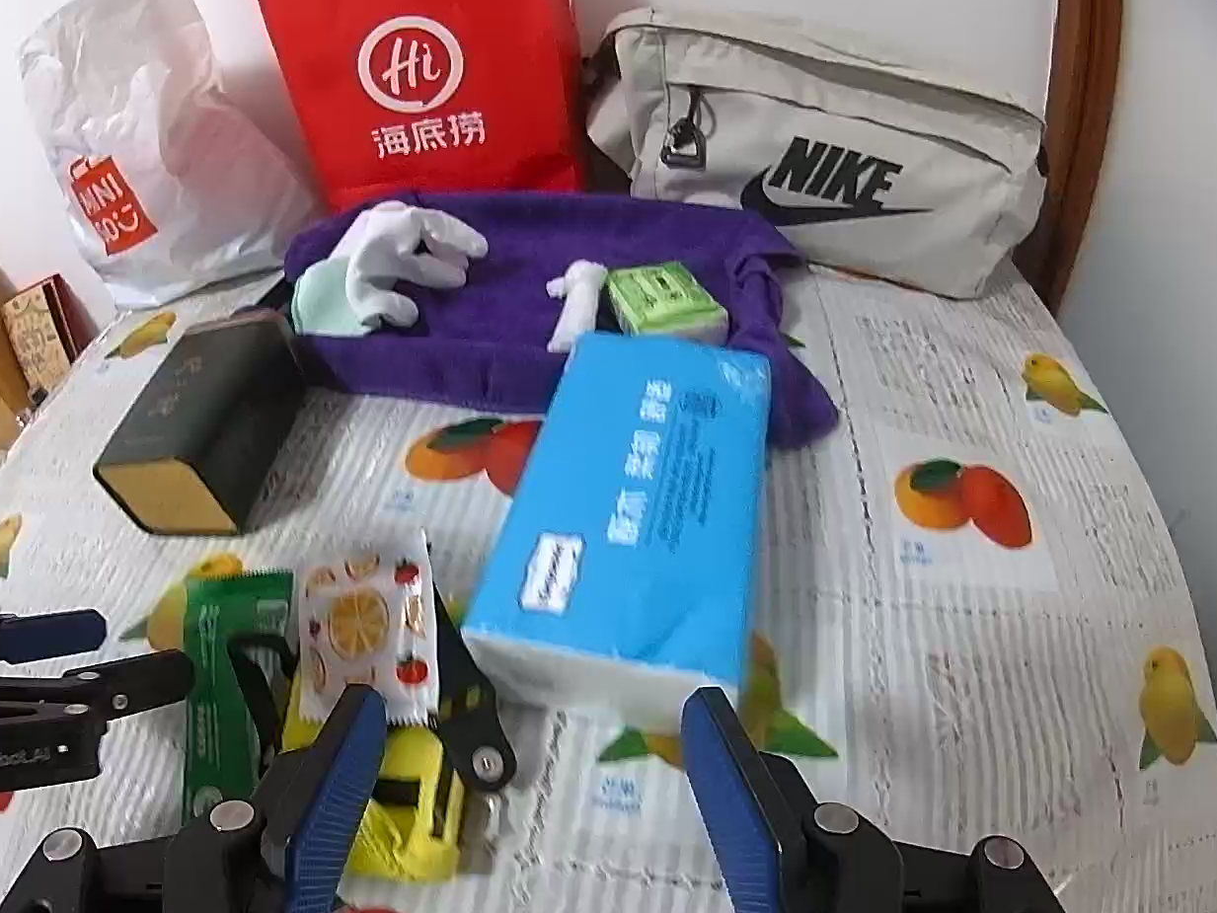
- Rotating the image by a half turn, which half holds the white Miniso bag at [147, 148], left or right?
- right
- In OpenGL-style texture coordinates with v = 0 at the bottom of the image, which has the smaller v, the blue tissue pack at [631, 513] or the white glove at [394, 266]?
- the blue tissue pack
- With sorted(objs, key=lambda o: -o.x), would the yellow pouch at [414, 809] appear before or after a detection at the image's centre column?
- after
